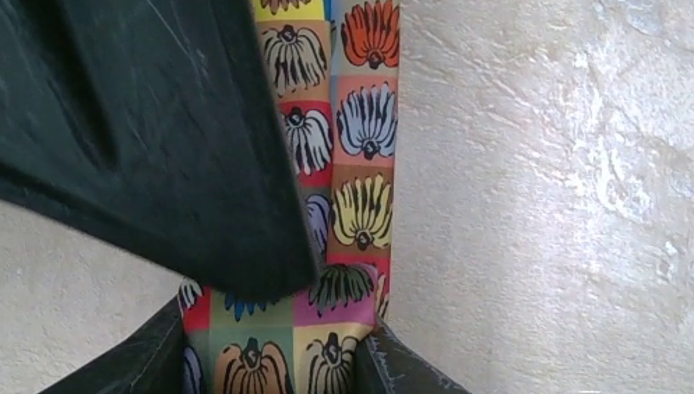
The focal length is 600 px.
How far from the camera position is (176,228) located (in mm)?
85

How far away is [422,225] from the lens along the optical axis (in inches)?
6.24

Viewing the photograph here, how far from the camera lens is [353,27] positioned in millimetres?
132

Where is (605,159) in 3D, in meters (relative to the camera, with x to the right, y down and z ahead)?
(0.066, -0.009, 0.159)

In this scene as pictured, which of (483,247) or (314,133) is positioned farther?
(483,247)

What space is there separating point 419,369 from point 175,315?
0.053 m

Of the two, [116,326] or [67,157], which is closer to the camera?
[67,157]

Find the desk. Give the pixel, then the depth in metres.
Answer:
(613, 147), 0.160 metres

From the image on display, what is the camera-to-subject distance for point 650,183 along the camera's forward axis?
15.9cm

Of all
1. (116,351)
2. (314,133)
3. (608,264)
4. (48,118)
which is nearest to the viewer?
(48,118)

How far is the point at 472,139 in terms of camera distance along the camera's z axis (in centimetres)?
16.1

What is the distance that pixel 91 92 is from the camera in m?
0.074

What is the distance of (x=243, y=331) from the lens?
0.115 meters

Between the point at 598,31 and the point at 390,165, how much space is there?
7.5 centimetres

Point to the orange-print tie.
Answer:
(337, 119)

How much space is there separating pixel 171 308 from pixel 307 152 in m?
0.044

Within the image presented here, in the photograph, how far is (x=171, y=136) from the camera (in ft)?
0.255

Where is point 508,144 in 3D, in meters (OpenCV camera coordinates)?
(0.042, -0.014, 0.160)

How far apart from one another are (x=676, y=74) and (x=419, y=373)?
0.116 m
